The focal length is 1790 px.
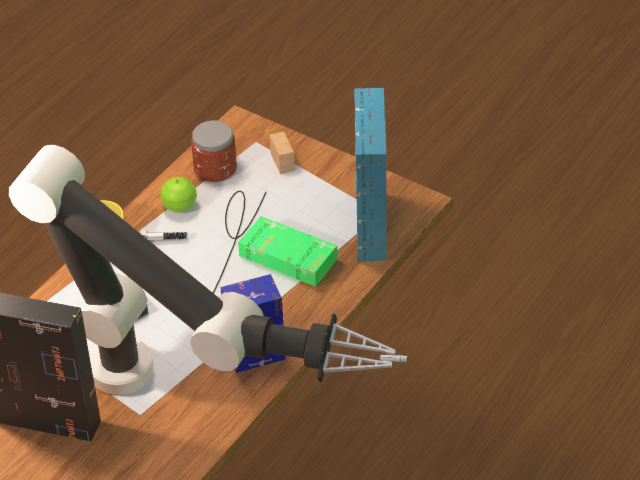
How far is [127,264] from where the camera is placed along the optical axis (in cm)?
299.3

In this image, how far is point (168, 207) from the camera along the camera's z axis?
11.758 ft

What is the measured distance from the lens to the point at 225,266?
3497 millimetres

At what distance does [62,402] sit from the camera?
3.14 meters

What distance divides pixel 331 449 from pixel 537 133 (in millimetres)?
1257

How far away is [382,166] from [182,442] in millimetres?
630

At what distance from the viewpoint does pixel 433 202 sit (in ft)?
11.86

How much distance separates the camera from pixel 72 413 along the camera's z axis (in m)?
3.15

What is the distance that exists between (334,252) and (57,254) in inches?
56.58

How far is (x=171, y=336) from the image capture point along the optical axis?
11.064 feet

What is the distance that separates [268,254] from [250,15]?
2.09 metres

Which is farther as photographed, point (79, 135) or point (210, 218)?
point (79, 135)

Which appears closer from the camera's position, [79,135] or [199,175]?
[199,175]

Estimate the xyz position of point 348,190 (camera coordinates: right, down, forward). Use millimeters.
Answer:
(58, -101, 3647)

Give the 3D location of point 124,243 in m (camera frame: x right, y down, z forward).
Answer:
(-0.327, 0.006, 2.991)

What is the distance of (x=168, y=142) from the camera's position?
5029 mm

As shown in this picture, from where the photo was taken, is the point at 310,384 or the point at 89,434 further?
the point at 310,384
